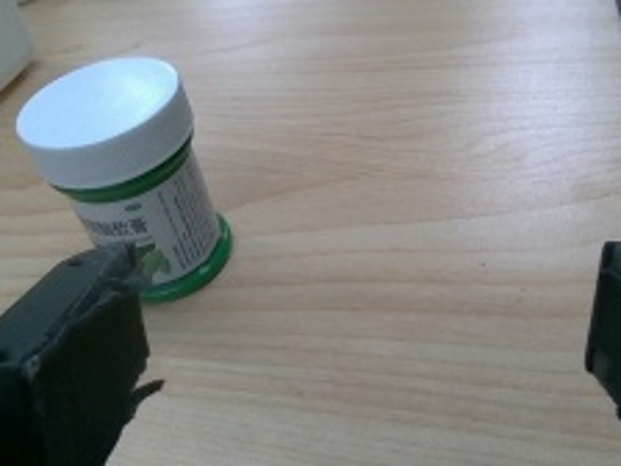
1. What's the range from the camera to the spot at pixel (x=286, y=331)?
I'd estimate 15.4 cm.
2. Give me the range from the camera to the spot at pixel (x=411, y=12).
Its depth is about 27.4 cm.
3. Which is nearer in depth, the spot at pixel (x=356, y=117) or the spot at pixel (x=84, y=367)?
The spot at pixel (x=84, y=367), by the look of it.
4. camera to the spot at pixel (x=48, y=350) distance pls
Looks like 6.6 cm.
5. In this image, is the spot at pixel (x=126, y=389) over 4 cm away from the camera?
Yes.
